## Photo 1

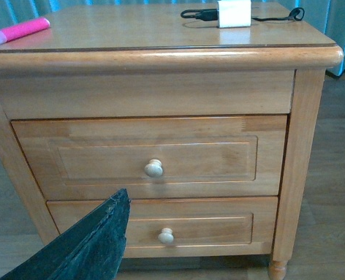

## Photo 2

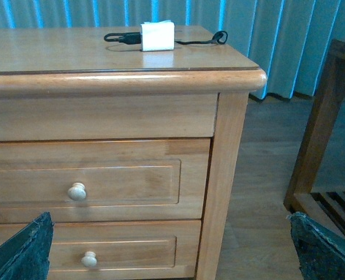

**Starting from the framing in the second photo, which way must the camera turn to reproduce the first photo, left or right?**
Left.

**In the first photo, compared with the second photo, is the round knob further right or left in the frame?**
Right.

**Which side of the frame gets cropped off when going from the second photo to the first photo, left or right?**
Right.

